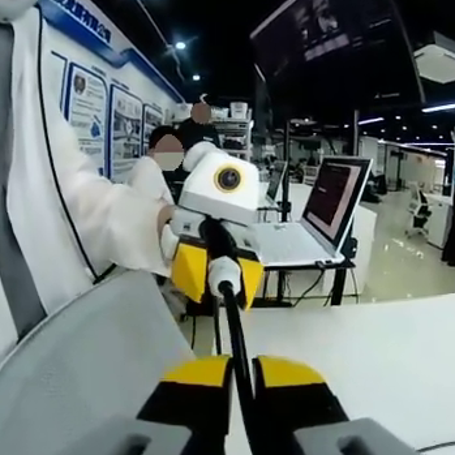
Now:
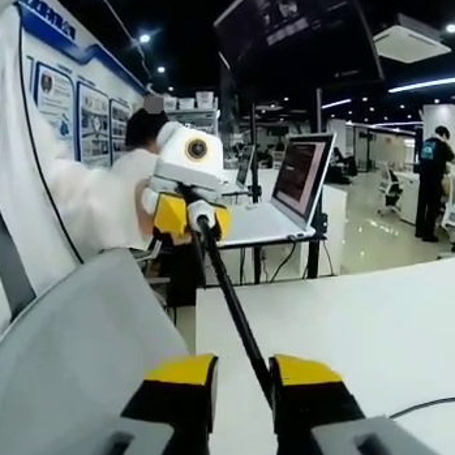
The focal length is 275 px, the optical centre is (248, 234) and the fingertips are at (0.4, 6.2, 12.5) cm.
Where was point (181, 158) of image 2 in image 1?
[210, 188]
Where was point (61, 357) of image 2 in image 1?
[70, 380]
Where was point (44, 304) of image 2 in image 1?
[56, 325]
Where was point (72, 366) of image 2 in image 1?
[83, 392]
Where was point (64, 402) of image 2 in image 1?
[71, 423]
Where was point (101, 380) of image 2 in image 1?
[112, 402]
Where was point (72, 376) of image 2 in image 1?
[82, 402]
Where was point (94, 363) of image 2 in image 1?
[105, 387]
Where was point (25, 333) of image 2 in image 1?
[34, 354]
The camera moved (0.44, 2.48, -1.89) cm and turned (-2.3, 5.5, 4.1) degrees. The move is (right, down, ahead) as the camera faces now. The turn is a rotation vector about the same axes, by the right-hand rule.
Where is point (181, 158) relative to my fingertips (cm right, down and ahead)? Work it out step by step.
In image 1: (210, 188)
Lens distortion: too large to triangulate
Depth ≈ 26.6 cm
Right of the camera ≈ -6.7 cm
Down from the camera ≈ -7.7 cm
From the fingertips = (right, down, depth) - fingertips = (-6.7, -7.7, 26.6) - (0.4, 6.2, 12.5) = (-7.1, -13.9, 14.1) cm
Would the fingertips close on that exact spot? no
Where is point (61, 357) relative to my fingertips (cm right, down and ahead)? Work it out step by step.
In image 1: (70, 380)
Lens distortion: too large to triangulate
Depth ≈ 20.5 cm
Right of the camera ≈ -18.4 cm
Down from the camera ≈ 12.3 cm
From the fingertips = (right, down, depth) - fingertips = (-18.4, 12.3, 20.5) - (0.4, 6.2, 12.5) = (-18.8, 6.1, 8.0) cm
Would the fingertips close on that exact spot? no
